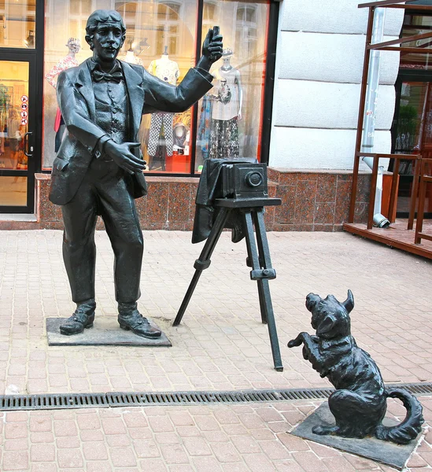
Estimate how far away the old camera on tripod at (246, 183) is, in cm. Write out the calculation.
Endpoints: (219, 180), (267, 180)
Real size ≈ 33.9 cm
Apparent size = 267 - 219 = 48 px
Focal length ≈ 730 px
Depth = focal length × real size / apparent size = 730 × 33.9 / 48 = 515.6 cm
